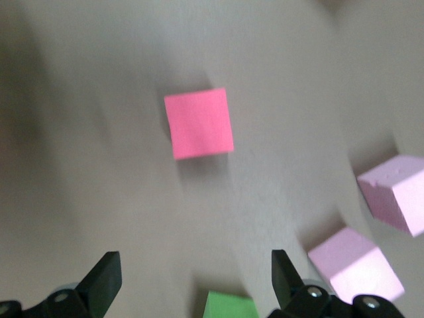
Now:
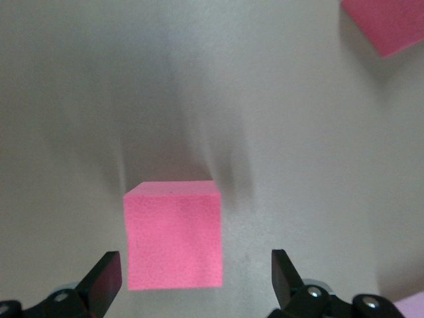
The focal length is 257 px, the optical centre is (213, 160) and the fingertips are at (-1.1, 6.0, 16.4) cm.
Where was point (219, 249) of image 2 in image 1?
[228, 124]
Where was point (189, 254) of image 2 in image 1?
[209, 131]
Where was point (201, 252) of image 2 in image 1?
[216, 128]
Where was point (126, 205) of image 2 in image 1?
[166, 103]
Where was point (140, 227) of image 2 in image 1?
[177, 118]
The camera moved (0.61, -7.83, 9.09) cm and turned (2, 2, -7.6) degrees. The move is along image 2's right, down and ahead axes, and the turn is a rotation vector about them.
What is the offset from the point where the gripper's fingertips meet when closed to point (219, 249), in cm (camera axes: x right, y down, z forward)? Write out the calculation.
Same point in image 1: (228, 124)
Lens distortion: small
Without the rotation = (228, 124) rotated by (-2, -2, 7.6) degrees = (223, 135)
Shift in y = 135 - 249 = -114 px
Pixels from centre = 135 - 160 = -25 px
Depth = (focal length × move down - pixels from centre × move ahead) / shift = (257 × (-7.83) - (-25) × 9.09) / (-114) = (-2012.31 - (-227.25)) / (-114) = -1785.06 / (-114) = 15.7 cm
Right of the camera = (x - centre x) × depth / focal length = (219 - 213) × 15.7 / 257 = 0.4 cm
Down from the camera = (y - centre y) × depth / focal length = (249 - 160) × 15.7 / 257 = 5.4 cm
Offset = (right, down, depth) - fingertips = (0.4, 5.4, 15.7) - (-1.1, 6.0, 16.4) = (1.5, -0.6, -0.7) cm
Between the fingers? yes
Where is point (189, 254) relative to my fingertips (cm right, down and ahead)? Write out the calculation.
Same point in image 1: (209, 131)
Lens distortion: small
Without the rotation = (209, 131) rotated by (-2, -2, 7.6) degrees = (203, 139)
Shift in y = 139 - 254 = -115 px
Pixels from centre = 139 - 160 = -21 px
Depth = (focal length × move down - pixels from centre × move ahead) / shift = (257 × (-7.83) - (-21) × 9.09) / (-115) = (-2012.31 - (-190.89)) / (-115) = -1821.42 / (-115) = 15.8 cm
Right of the camera = (x - centre x) × depth / focal length = (189 - 213) × 15.8 / 257 = -1.5 cm
Down from the camera = (y - centre y) × depth / focal length = (254 - 160) × 15.8 / 257 = 5.8 cm
Offset = (right, down, depth) - fingertips = (-1.5, 5.8, 15.8) - (-1.1, 6.0, 16.4) = (-0.4, -0.2, -0.6) cm
Between the fingers? yes
